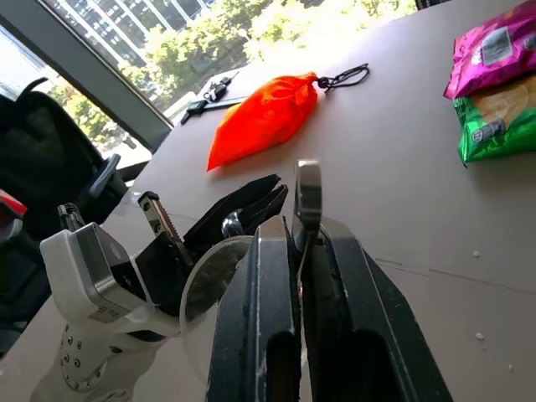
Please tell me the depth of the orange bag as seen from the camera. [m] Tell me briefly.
0.478 meters, roughly.
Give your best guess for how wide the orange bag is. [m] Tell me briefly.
Somewhere near 0.080 meters.
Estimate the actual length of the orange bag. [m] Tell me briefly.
My estimate is 0.196 meters.
